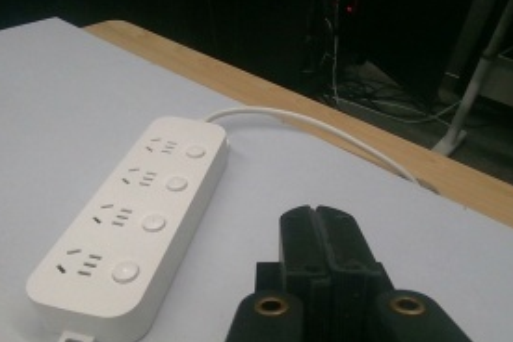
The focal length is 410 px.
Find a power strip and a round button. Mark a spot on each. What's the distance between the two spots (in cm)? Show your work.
Power strip: at (101, 279), depth ≈ 23.5 cm
Round button: at (125, 272), depth ≈ 23.9 cm
Gap in the image plane ≈ 1.3 cm
Depth gap = 23.9 - 23.5 = 0.4 cm
Total distance = √(gap in the image plane² + depth gap²) = √(1.3² + 0.4²) = 1.4 cm
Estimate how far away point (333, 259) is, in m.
0.08
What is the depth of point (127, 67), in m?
0.50
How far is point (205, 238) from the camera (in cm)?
30.9
